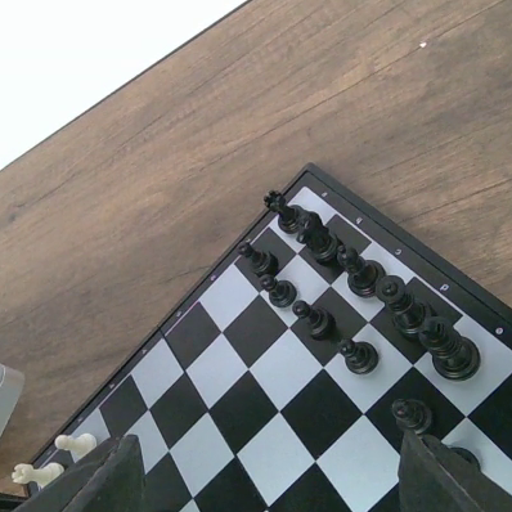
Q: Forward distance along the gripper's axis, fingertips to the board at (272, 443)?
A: 12.0 cm.
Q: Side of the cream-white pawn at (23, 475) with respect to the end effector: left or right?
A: Pretty sure it's left.
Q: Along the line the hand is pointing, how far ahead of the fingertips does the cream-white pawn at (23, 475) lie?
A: About 14.5 cm, forward only.
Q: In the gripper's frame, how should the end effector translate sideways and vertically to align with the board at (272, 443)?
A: Move the gripper 0.2 cm right and 10.4 cm down.
